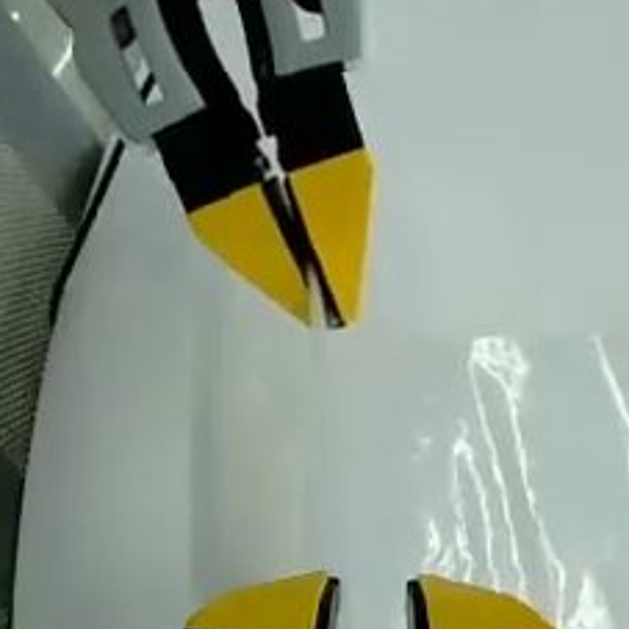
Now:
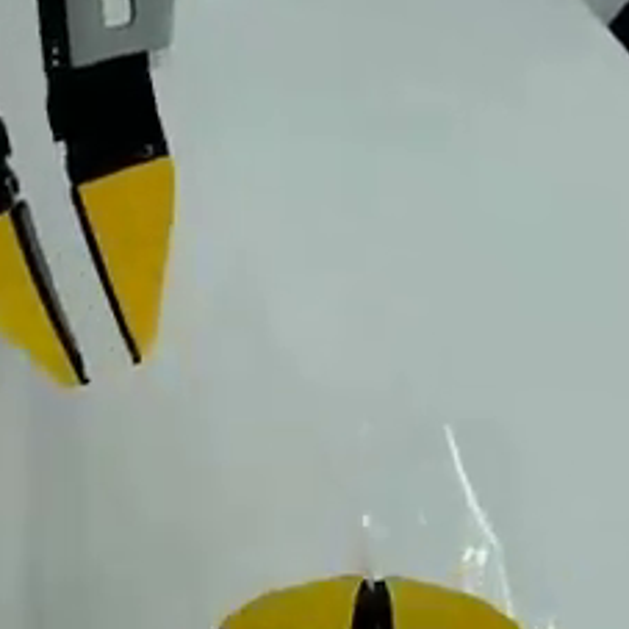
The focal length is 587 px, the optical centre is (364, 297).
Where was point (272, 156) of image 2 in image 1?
[486, 136]
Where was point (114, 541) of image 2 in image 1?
[399, 502]
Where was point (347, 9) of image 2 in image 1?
out of view
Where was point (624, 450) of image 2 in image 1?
out of view
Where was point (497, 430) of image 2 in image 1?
out of view
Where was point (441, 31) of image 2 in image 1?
[603, 7]
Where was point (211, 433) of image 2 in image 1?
[483, 390]
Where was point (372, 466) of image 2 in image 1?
out of view
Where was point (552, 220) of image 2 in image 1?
out of view
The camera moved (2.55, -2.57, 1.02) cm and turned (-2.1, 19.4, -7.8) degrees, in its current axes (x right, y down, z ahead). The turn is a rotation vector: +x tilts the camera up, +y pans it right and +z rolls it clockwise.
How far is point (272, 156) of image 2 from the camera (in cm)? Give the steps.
Match in image 1: (486, 136)
Lens distortion: too large to triangulate
Depth: about 35.2 cm
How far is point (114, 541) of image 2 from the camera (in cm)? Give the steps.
Match in image 1: (399, 502)
Lens distortion: too large to triangulate
Depth: about 18.7 cm
